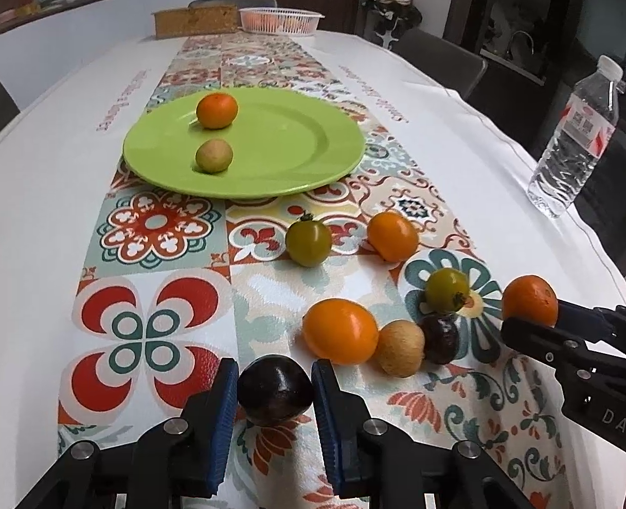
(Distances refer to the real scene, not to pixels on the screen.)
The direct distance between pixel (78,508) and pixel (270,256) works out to 17 cm.
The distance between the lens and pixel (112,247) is 18 cm.
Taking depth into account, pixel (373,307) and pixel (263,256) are 7 cm apart.
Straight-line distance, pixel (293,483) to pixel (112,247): 18 cm.
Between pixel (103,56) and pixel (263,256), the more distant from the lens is pixel (103,56).
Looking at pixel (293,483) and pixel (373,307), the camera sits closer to pixel (293,483).
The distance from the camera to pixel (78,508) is 3 cm.
